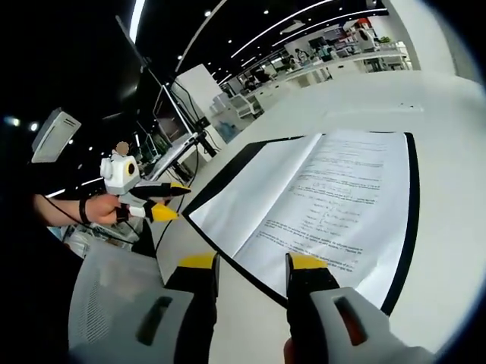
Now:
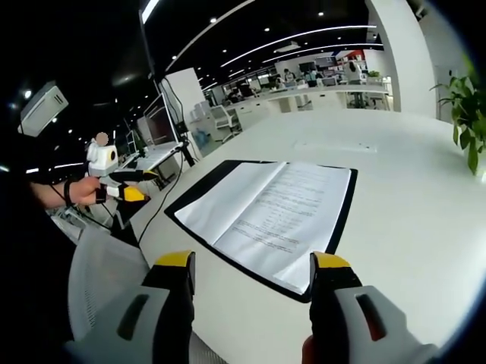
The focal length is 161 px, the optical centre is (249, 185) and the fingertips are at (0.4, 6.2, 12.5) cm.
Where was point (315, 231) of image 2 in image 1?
[383, 229]
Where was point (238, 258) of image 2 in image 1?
[267, 279]
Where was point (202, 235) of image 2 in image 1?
[220, 243]
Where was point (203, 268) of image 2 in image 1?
[224, 285]
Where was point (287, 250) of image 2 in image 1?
[344, 267]
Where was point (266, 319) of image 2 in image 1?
out of view
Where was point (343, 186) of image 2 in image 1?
[403, 155]
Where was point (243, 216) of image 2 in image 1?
[273, 213]
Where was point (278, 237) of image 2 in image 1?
[328, 245]
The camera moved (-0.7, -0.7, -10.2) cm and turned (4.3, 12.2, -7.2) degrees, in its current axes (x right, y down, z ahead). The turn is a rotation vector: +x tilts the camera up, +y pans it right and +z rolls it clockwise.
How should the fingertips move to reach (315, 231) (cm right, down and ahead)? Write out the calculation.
Same point in image 1: (383, 229)
Lens distortion: too large to triangulate
Depth by eye ≈ 23.6 cm
Right of the camera ≈ 10.7 cm
Down from the camera ≈ 7.4 cm
From the fingertips = (right, down, depth) - fingertips = (10.7, 7.4, 23.6) - (0.4, 6.2, 12.5) = (10.3, 1.2, 11.1) cm
Would the fingertips close on that exact spot? no
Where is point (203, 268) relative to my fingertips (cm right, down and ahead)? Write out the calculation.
Same point in image 1: (224, 285)
Lens distortion: too large to triangulate
Depth by eye ≈ 25.3 cm
Right of the camera ≈ -8.3 cm
Down from the camera ≈ 15.1 cm
From the fingertips = (right, down, depth) - fingertips = (-8.3, 15.1, 25.3) - (0.4, 6.2, 12.5) = (-8.7, 8.9, 12.8) cm
Would the fingertips close on that exact spot? no
